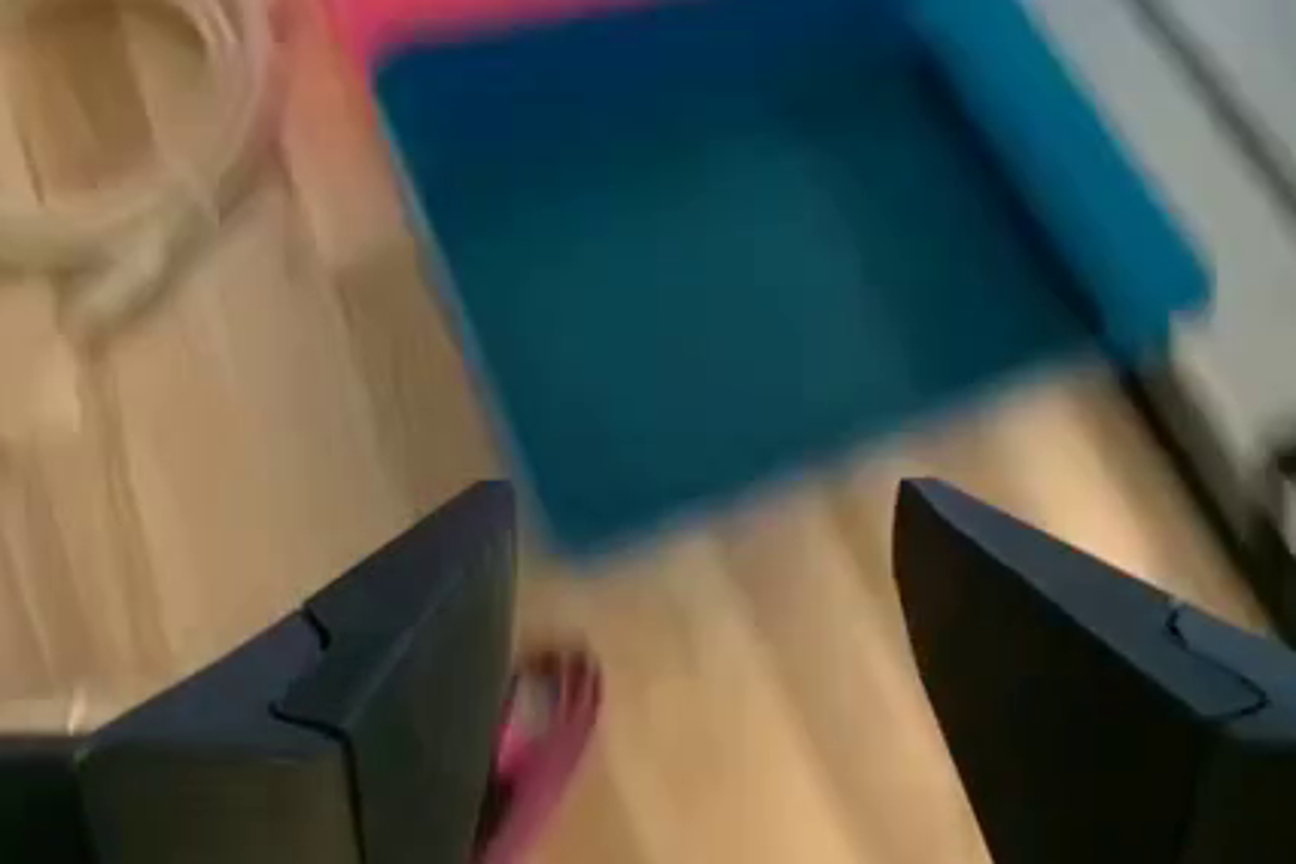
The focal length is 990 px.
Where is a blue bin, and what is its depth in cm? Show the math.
Position in the image: (786, 211)
Opposite edges: (459, 314), (1082, 95)
Apparent size = sqrt((1082 - 459)^2 + (314 - 95)^2) = 660 px
Actual size: about 24.9 cm
Depth = focal length * actual size / apparent size = 990 * 24.9 / 660 = 37.4 cm
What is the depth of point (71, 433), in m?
0.316
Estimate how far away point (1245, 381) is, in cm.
38.4
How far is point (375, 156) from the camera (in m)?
0.380
